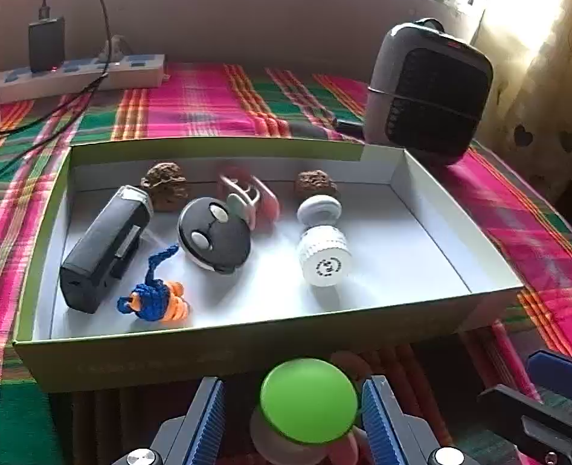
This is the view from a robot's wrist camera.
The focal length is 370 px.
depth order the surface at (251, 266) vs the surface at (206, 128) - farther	The surface at (206, 128).
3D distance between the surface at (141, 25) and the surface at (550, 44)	746 millimeters.
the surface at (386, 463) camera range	78 millimeters.
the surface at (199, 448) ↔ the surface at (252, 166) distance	196 millimeters.
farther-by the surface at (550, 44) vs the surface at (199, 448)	467 millimeters.
